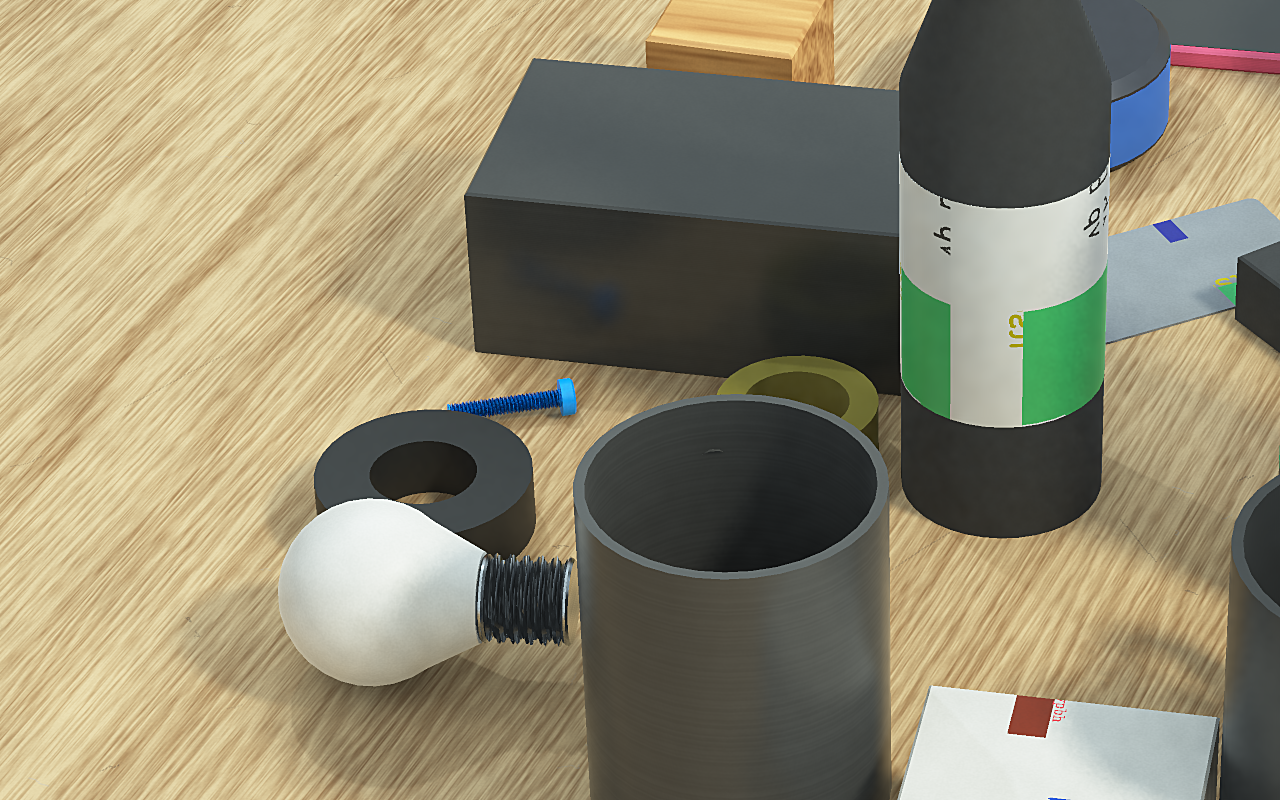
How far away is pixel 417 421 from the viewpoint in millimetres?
1353

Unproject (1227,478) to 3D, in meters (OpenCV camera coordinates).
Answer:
(0.176, 0.024, 1.346)

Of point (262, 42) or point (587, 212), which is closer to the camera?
point (587, 212)

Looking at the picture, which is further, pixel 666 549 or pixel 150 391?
pixel 150 391

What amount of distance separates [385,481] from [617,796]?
0.177 metres

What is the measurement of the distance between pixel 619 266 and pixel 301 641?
18.8 centimetres

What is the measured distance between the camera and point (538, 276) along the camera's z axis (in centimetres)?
139.3

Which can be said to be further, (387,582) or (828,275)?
(828,275)

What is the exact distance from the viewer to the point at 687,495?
1225mm

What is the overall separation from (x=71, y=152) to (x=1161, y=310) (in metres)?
0.377

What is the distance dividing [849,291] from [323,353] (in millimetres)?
172

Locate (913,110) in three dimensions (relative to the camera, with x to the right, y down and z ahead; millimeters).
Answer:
(77, -81, 1261)

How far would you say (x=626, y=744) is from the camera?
3.906ft

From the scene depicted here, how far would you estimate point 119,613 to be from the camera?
1.311m

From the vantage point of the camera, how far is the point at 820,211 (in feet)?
4.481

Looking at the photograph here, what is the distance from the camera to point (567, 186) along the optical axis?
1383 millimetres

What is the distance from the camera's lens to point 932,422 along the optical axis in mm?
1313
